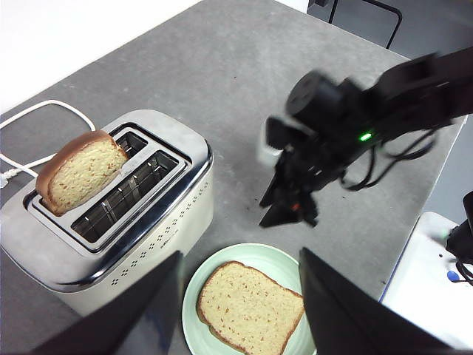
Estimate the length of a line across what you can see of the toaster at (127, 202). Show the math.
Real size ≈ 24.4 cm
Edges: (30, 275), (207, 144)
Apparent size = √((207 - 30)² + (275 - 144)²) = 220 px
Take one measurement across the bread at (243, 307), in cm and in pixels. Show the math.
Real size ≈ 14.0 cm
Edges: (203, 286), (291, 333)
Apparent size = √((291 - 203)² + (333 - 286)²) = 100 px
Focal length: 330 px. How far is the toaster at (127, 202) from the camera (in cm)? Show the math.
Depth = focal length × real size / apparent size = 330 × 24.4 / 220 = 36.6 cm
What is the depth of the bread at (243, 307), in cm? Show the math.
Depth = focal length × real size / apparent size = 330 × 14.0 / 100 = 46.2 cm
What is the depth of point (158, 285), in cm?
9.4
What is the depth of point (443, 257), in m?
0.576
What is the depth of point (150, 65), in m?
0.836
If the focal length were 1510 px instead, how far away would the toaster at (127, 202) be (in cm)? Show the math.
Depth = focal length × real size / apparent size = 1510 × 24.4 / 220 = 167.5 cm
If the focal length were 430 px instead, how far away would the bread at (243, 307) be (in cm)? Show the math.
Depth = focal length × real size / apparent size = 430 × 14.0 / 100 = 60.2 cm
